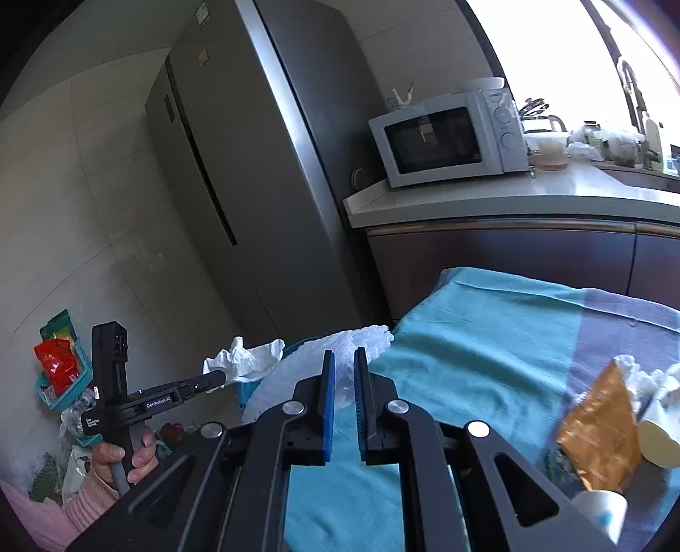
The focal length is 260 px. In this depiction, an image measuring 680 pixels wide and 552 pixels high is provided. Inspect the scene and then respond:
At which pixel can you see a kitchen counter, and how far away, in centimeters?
[510,195], 43.1 centimeters

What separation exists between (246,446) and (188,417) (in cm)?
139.8

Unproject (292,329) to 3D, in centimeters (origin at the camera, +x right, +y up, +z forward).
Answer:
(-20.0, -14.3, 103.2)

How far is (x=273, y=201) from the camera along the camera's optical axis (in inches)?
27.05

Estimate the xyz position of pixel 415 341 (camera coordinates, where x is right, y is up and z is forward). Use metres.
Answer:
(0.090, -0.057, 0.307)

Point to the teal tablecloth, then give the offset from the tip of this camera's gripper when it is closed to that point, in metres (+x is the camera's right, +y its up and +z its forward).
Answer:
(468, 340), offset (0.145, -0.017, 0.147)

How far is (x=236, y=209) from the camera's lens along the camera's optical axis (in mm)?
805

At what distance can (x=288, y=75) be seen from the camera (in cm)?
49.7

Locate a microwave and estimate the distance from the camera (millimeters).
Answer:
(446, 140), 585 millimeters

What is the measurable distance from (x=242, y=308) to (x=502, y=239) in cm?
109.6

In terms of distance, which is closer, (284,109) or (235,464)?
(235,464)

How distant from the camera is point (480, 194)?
0.493 meters

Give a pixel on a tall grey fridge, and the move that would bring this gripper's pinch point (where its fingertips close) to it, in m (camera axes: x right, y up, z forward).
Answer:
(238, 170), offset (-0.317, 0.414, 0.558)

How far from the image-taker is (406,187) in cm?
76.1

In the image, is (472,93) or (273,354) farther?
(472,93)

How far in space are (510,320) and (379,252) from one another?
1.529 ft

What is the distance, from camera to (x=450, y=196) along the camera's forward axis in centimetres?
54.3

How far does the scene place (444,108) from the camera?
1.719 feet

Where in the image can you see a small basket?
(81, 380)

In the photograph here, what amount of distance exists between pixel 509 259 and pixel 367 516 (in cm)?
55.5

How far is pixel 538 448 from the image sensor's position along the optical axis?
0.467 ft

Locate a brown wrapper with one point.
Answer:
(599, 437)

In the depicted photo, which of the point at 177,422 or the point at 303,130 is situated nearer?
the point at 303,130
